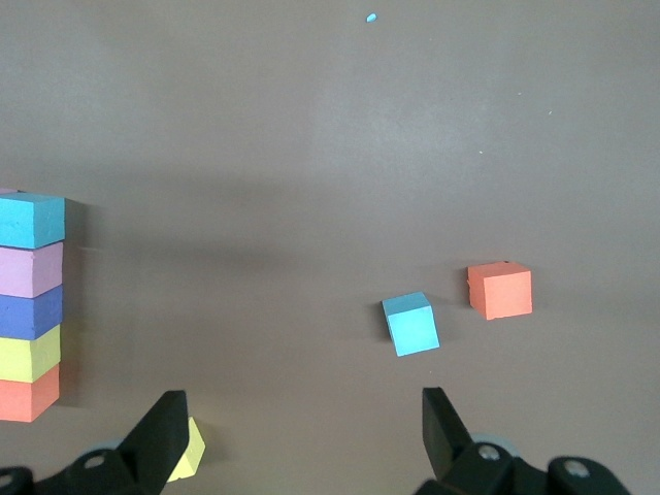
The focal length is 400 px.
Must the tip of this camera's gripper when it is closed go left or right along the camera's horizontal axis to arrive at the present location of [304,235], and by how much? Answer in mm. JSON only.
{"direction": "left", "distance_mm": 28}

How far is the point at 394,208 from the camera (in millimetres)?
550

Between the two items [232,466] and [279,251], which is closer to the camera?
[279,251]

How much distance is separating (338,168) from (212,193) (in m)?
0.17

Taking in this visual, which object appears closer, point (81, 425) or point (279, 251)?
point (279, 251)

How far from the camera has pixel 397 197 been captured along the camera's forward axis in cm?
54.6

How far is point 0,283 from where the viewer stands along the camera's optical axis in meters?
0.50

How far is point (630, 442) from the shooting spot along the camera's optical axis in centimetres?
63.8

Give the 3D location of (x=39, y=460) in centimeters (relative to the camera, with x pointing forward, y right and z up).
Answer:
(62.6, -46.2, -33.4)

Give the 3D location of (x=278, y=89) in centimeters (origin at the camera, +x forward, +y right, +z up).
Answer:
(51.3, -6.9, 20.6)

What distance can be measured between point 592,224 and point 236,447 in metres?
0.63

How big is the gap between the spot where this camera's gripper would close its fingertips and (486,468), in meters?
0.08

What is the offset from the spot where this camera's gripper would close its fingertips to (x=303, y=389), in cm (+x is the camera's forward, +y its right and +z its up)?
(44.3, -3.3, -15.4)

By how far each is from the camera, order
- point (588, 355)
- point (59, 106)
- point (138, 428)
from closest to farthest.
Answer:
point (138, 428) < point (59, 106) < point (588, 355)

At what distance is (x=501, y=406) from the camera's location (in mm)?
620

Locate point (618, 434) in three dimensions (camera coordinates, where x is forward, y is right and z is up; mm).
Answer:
(635, 459, -298)

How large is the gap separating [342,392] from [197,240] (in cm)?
31.3

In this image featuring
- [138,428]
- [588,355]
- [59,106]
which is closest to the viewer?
[138,428]

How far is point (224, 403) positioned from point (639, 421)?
65.7 cm

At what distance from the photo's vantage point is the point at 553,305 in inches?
23.05

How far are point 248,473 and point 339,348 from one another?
0.868ft

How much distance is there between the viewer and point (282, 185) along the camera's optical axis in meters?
0.54

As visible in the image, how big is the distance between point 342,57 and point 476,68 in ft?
0.57

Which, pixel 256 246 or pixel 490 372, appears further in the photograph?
pixel 490 372

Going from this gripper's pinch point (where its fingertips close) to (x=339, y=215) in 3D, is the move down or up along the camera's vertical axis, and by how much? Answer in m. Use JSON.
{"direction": "up", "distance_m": 0.107}

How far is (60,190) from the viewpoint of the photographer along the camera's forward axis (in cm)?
53.5

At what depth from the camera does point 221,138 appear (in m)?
0.53
